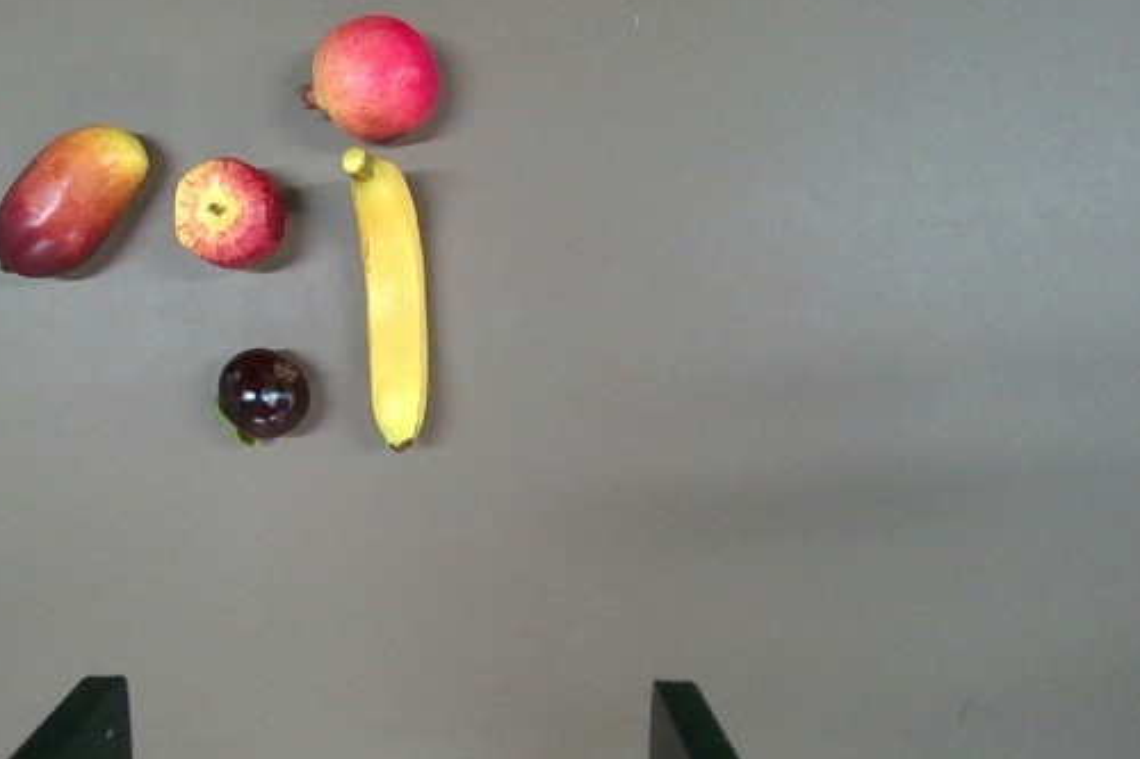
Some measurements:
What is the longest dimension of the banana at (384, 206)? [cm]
about 18.1 cm

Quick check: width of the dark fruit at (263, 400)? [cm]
about 5.9 cm

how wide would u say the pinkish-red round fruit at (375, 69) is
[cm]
about 7.8 cm

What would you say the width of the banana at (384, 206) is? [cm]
about 3.6 cm

